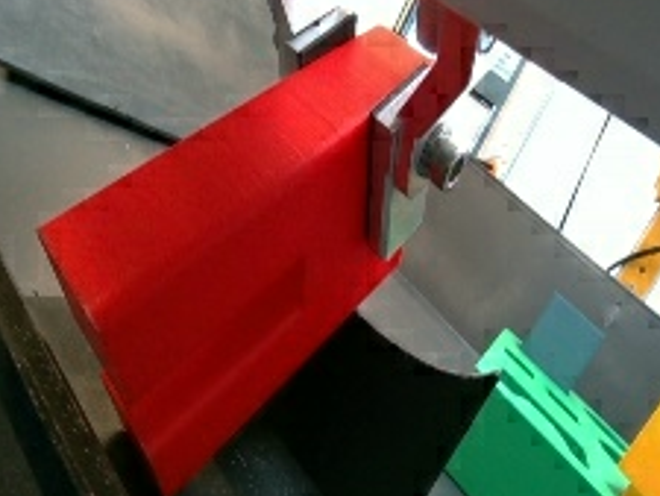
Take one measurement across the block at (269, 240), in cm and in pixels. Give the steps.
Physical span ≈ 6.4 cm
Edge pixels: (202, 131), (328, 336)
Span in the image = √((328 − 202)² + (336 − 131)²) = 241 px
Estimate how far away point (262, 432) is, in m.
0.17
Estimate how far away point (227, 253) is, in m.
0.10
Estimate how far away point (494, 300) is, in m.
0.55
